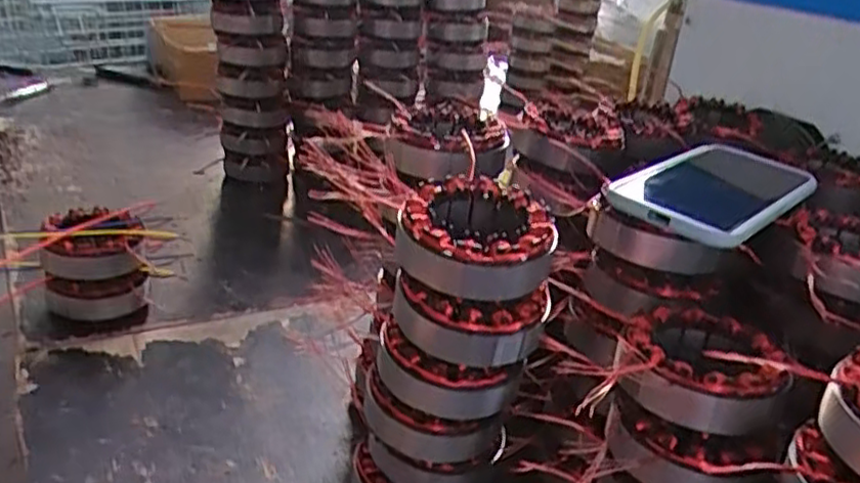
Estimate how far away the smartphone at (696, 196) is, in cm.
47.2
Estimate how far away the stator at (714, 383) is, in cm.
39.3
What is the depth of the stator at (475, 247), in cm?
41.6
